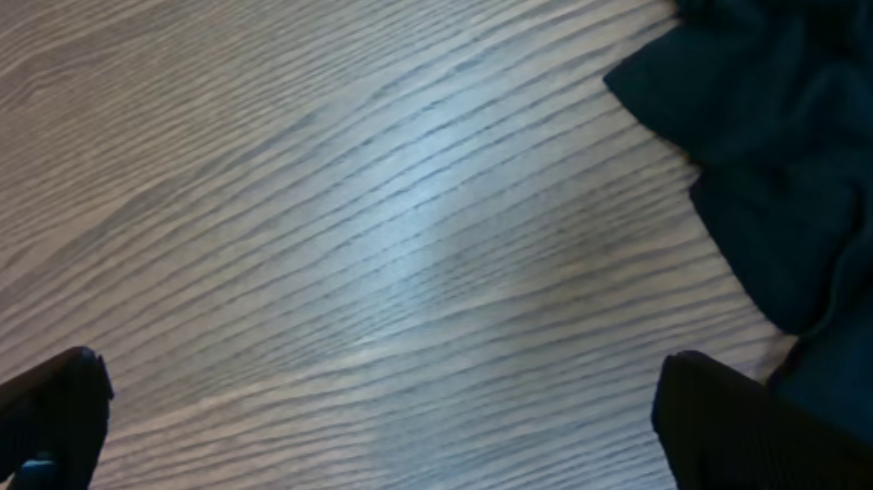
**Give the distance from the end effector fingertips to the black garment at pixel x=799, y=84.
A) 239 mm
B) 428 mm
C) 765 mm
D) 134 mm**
A

